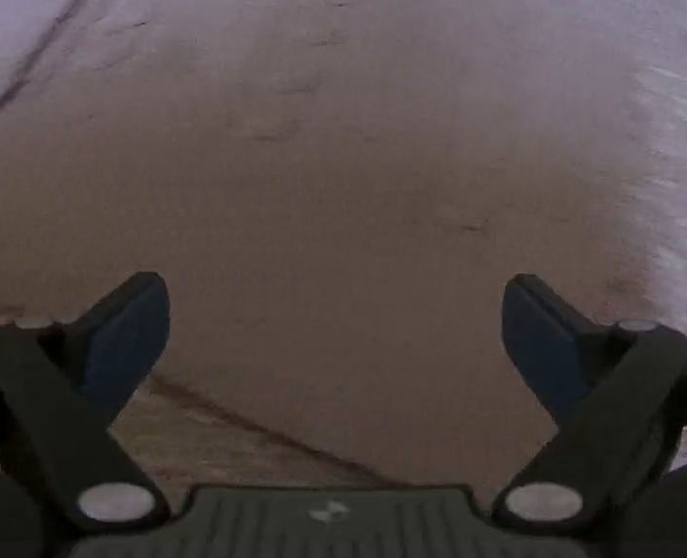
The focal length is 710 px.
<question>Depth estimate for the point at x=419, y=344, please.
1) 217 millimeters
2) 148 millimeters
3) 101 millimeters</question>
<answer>1</answer>
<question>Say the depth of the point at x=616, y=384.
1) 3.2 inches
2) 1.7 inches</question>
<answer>1</answer>
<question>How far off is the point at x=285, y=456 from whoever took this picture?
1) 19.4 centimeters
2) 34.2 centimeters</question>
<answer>1</answer>
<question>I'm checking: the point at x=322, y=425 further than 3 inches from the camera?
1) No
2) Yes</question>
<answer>2</answer>
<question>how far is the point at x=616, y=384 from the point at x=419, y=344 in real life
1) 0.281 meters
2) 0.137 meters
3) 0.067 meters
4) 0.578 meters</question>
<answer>2</answer>
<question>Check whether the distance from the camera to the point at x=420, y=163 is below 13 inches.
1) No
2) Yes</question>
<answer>2</answer>
